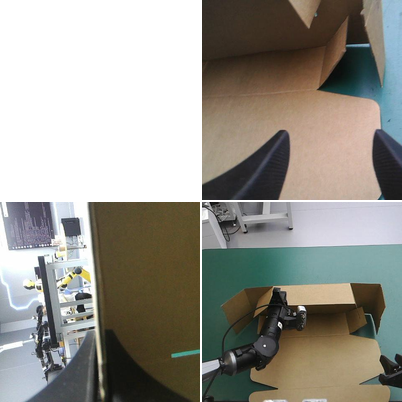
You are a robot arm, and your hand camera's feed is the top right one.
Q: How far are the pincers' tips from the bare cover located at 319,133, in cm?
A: 15.4 centimetres
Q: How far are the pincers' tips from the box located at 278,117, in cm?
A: 19.9 centimetres
